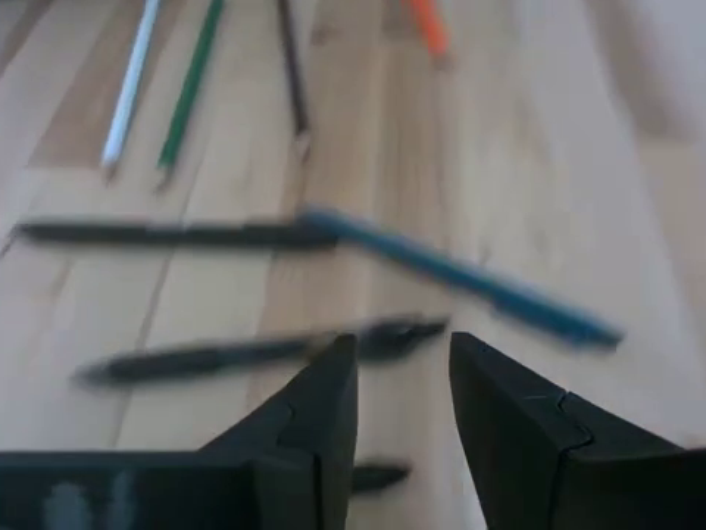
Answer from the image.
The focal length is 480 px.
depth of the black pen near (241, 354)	183 mm.
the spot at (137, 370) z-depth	177 mm.
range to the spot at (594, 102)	260 mm.
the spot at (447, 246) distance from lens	212 mm.
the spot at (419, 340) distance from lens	185 mm.
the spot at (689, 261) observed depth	205 mm.
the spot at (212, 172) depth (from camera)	238 mm.
